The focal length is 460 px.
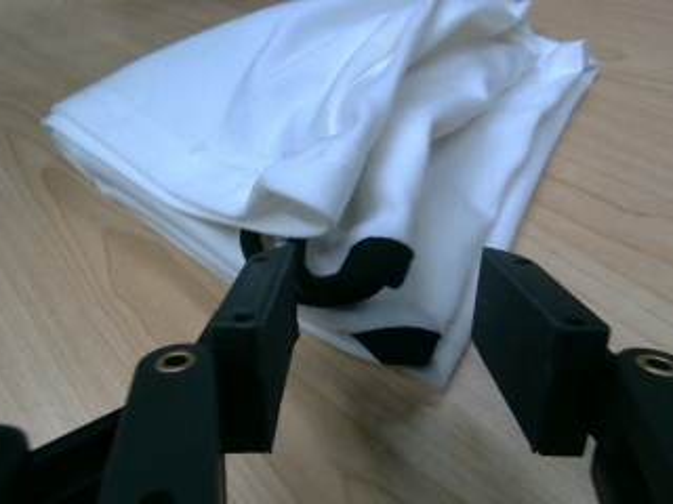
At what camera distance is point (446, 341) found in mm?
131

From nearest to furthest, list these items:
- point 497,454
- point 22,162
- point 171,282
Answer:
1. point 497,454
2. point 171,282
3. point 22,162

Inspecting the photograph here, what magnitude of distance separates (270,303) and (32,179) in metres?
0.182

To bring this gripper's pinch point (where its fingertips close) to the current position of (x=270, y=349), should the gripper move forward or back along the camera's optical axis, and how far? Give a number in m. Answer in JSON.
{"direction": "back", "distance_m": 0.038}

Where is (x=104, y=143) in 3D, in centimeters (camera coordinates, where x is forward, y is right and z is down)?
(16.9, -8.5, -4.0)

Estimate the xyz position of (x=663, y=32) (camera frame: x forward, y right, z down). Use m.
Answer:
(0.223, 0.163, -0.110)

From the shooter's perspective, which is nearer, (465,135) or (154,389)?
(154,389)

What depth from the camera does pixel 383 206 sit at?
0.103 m

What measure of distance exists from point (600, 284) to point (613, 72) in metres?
0.124

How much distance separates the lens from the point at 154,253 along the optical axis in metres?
0.167

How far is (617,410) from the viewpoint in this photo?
0.205 ft

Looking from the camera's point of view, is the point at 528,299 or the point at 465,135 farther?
the point at 465,135

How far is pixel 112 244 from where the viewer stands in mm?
172

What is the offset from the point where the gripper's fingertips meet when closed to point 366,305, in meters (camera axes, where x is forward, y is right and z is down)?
(0.017, -0.002, 0.009)

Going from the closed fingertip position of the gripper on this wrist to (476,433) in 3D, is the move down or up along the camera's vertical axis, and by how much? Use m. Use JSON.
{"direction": "down", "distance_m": 0.040}

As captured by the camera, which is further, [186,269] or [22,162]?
[22,162]

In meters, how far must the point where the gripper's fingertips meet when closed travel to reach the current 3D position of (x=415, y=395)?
0.037

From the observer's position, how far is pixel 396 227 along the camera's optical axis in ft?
0.327

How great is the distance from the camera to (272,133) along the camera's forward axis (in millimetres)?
145

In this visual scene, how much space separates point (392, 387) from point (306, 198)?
64 millimetres

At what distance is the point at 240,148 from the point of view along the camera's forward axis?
0.491 feet

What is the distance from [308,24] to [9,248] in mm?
142

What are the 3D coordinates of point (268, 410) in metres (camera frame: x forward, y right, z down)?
(0.073, -0.011, 0.025)

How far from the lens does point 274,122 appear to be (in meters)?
0.150

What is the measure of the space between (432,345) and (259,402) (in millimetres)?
63

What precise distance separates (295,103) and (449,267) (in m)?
0.073

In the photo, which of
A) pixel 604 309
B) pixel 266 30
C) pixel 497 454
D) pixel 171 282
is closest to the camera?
pixel 497 454
